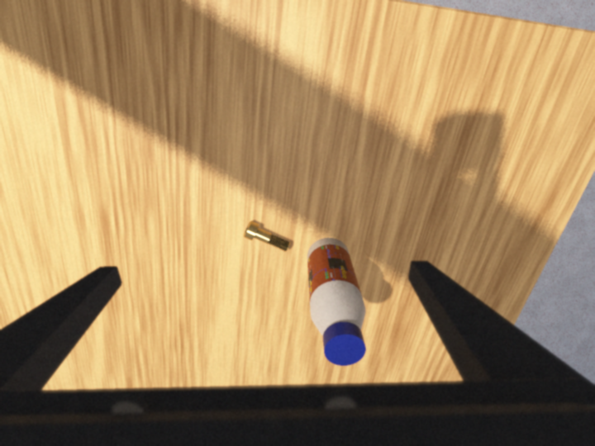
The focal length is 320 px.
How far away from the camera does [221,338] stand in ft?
1.308

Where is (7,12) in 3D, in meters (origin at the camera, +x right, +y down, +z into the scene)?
(-0.232, -0.168, 0.258)

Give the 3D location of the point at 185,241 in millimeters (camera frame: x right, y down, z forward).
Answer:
(-119, 20, 343)

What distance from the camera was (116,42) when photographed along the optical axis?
0.267 metres

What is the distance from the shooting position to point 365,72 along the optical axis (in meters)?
0.277

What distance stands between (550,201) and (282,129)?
279 mm

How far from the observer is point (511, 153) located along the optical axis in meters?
0.306

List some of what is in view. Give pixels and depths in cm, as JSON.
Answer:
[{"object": "bottle", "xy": [335, 301], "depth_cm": 25.1}, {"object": "bolt", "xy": [264, 236], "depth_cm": 32.5}]

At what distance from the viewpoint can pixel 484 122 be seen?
0.295m

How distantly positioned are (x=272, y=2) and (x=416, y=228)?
0.805ft

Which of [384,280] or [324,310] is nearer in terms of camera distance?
[324,310]

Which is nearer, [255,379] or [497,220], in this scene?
[497,220]

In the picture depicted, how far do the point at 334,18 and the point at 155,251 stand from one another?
0.923 feet

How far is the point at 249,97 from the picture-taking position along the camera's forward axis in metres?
0.285

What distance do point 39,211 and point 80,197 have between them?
1.88 inches

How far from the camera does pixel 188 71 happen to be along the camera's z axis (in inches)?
10.87

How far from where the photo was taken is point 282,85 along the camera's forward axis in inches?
11.06

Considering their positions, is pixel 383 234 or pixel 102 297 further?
pixel 383 234
